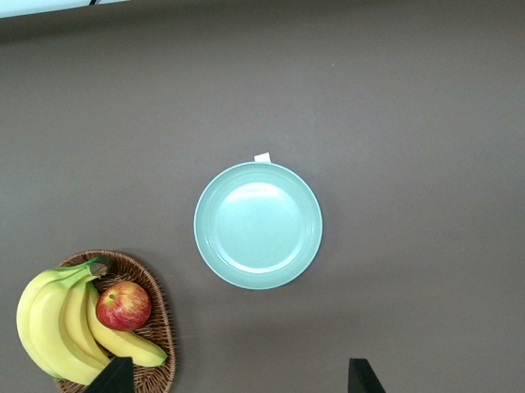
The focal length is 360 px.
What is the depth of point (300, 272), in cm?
55.8
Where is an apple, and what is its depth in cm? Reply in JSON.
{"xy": [124, 308], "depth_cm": 53.0}
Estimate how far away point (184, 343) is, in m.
0.60
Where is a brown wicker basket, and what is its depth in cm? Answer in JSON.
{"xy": [153, 383], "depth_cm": 59.1}
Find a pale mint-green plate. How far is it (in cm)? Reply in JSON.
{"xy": [257, 219], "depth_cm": 57.7}
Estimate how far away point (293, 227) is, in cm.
57.5
